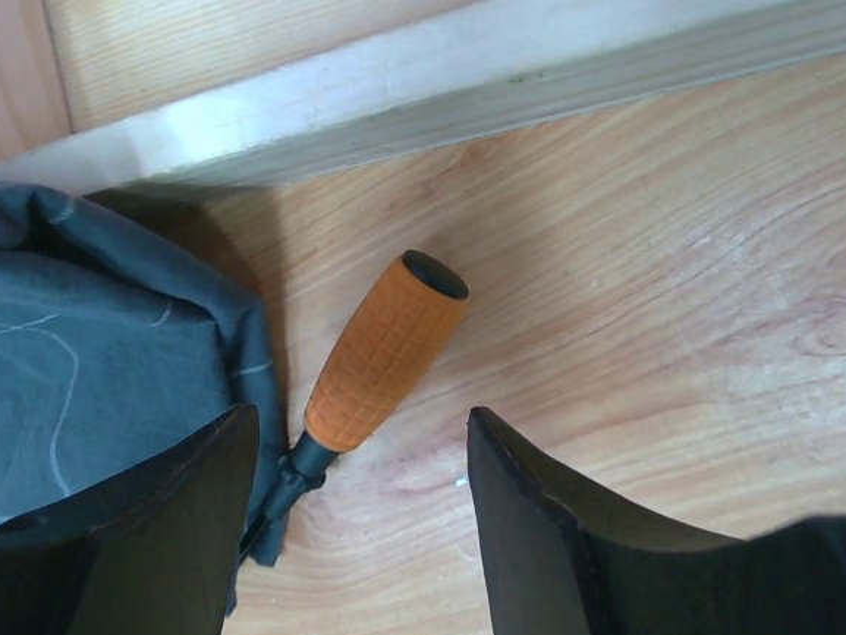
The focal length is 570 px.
Question: If you spun the picture half a turn, which of the wooden rack beam seen at [434, 88] or the orange handle seen at [383, 352] would sit higher in the frame?
Answer: the orange handle

Question: Suppose the image is a map with north at the top. Is the orange handle seen at [383, 352] north of the wooden rack beam seen at [434, 88]?
Answer: no

